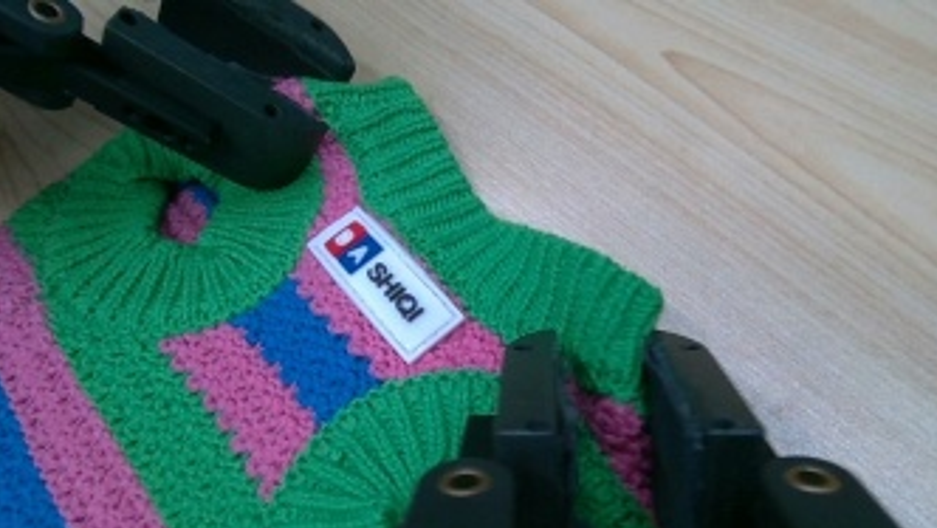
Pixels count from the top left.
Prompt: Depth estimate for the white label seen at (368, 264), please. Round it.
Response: 11 centimeters.

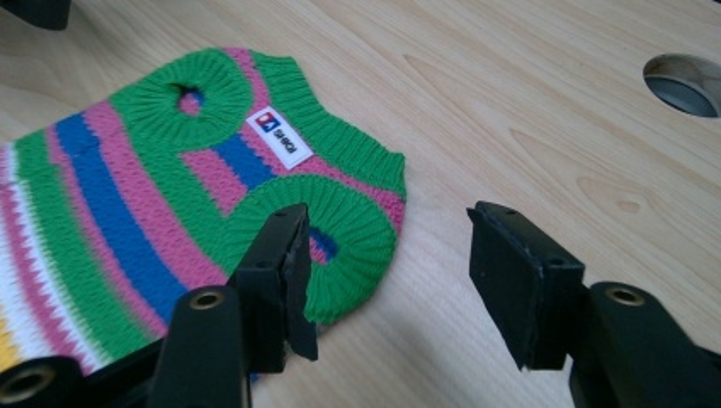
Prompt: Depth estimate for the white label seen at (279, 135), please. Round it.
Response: 18 centimeters.

